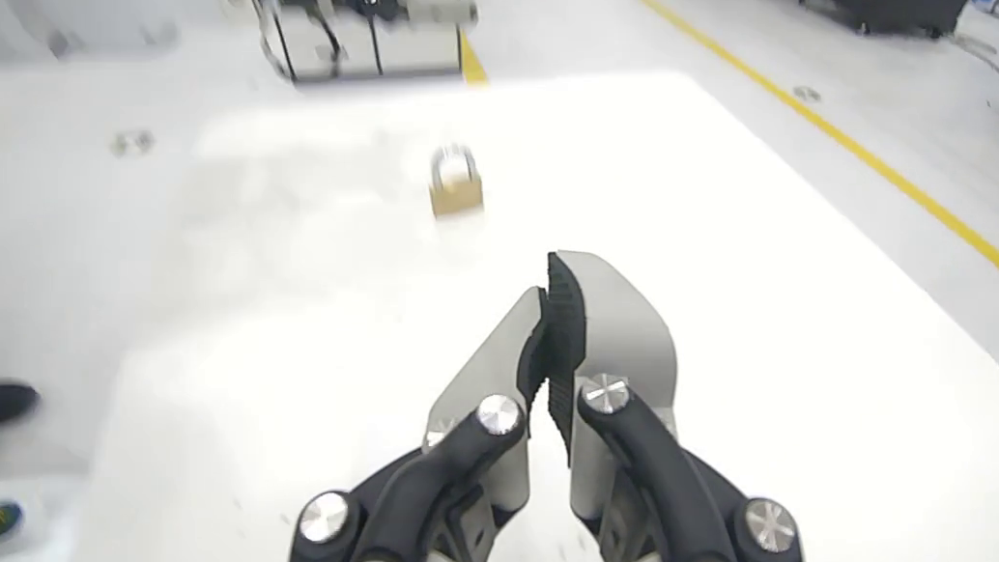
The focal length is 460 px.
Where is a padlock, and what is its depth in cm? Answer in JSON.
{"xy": [457, 186], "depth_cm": 39.3}
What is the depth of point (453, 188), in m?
0.392
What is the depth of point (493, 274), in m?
0.363
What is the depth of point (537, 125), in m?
0.533
